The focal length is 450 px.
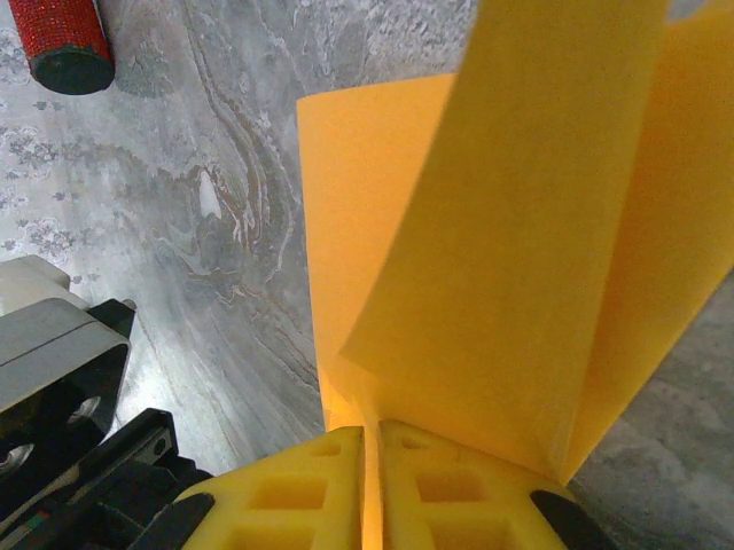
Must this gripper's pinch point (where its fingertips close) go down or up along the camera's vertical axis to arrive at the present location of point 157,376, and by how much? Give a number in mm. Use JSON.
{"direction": "down", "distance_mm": 38}

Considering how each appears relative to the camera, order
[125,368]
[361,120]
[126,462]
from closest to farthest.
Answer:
1. [361,120]
2. [125,368]
3. [126,462]

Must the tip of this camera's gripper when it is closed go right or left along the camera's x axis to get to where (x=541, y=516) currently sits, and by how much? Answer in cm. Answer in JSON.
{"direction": "right", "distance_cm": 2.1}

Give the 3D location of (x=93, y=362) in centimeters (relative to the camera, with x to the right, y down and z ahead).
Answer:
(-6.5, 2.0, 10.4)

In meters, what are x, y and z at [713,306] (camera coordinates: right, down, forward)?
(0.037, 0.003, 0.048)

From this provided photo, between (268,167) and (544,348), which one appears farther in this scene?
(268,167)

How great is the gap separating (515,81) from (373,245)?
0.040 meters

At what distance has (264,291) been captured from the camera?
14.2 cm

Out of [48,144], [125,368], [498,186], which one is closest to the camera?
[498,186]

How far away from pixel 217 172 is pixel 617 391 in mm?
139

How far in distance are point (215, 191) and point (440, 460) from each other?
124 mm

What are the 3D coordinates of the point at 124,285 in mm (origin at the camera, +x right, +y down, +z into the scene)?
(-199, 8, 363)

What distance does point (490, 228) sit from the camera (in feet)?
0.211

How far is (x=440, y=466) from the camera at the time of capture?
72 mm

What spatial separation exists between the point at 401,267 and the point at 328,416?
56mm

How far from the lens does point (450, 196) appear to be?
68mm

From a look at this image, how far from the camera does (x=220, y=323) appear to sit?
0.599ft

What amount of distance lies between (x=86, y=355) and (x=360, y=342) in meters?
0.064

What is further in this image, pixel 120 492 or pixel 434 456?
pixel 120 492

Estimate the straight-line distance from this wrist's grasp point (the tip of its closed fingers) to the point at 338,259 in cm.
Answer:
4.0

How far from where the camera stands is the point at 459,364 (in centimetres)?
7.4

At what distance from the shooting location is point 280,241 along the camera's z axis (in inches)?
4.97

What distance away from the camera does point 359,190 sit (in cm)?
8.8

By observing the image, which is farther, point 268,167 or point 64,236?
point 64,236

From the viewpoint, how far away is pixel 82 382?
0.105 meters

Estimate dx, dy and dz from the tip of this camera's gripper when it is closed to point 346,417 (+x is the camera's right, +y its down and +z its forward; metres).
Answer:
(-0.006, -0.002, 0.013)

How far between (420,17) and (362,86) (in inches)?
0.61
